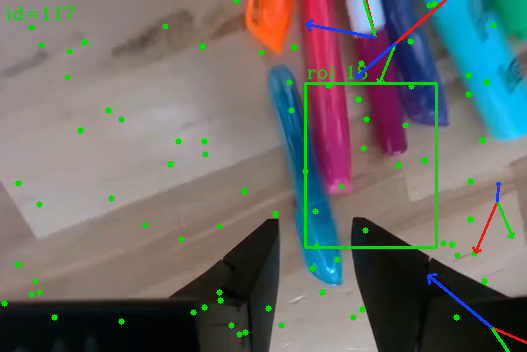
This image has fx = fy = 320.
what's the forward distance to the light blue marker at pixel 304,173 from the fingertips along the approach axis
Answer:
19mm.
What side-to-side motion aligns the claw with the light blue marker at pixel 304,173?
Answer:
Left by 4mm.
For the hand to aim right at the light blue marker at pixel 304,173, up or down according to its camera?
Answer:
Up.
